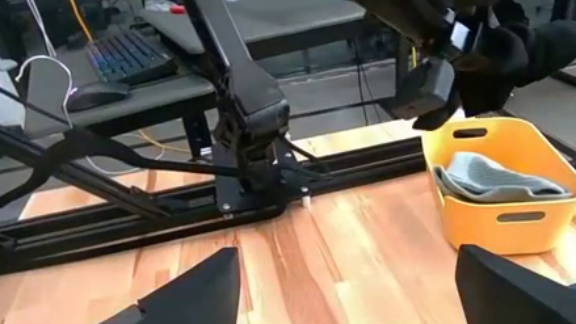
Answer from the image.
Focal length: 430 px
Tell which is farther away: the spot at pixel 436,8 or the spot at pixel 247,97.
Comparing the spot at pixel 436,8 with the spot at pixel 247,97, the object at greater depth is the spot at pixel 247,97.
Range to the spot at pixel 242,84? [m]
The camera's distance to the spot at pixel 242,84 comes out to 0.526 m.
Looking at this photo, what's the depth of the grey cloth at 497,177? [m]
Measured from the camera, the grey cloth at 497,177 is 0.478 m away.
depth of the spot at pixel 352,113
[m]
Relative to the camera, the spot at pixel 352,113 sits at a depth of 2.893 m.
Between the spot at pixel 492,280 and the spot at pixel 368,93, which is further from where the shot was taken?
Of the spot at pixel 368,93 and the spot at pixel 492,280, the one sitting further away is the spot at pixel 368,93.
I'd like the distance from the camera to the spot at pixel 386,72. [m]
Looking through the camera, the spot at pixel 386,72 is about 3.375 m away.
